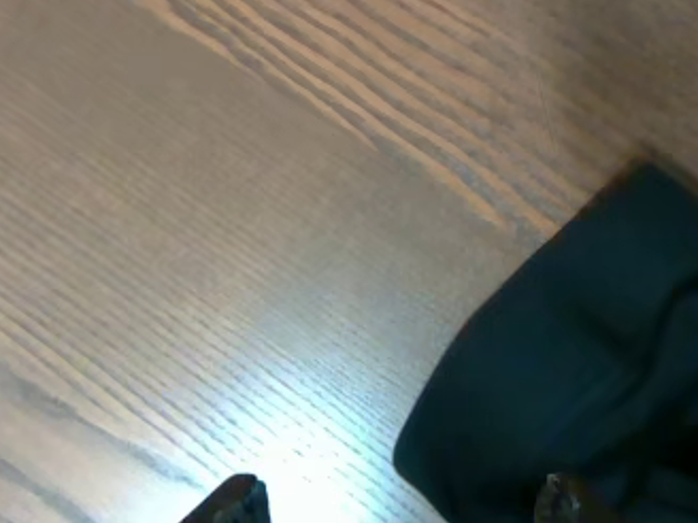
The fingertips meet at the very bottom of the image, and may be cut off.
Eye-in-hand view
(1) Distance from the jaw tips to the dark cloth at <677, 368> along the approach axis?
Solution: 18.5 cm
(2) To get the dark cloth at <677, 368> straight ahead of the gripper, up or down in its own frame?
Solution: down
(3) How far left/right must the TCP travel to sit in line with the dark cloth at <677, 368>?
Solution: 12.1 cm right
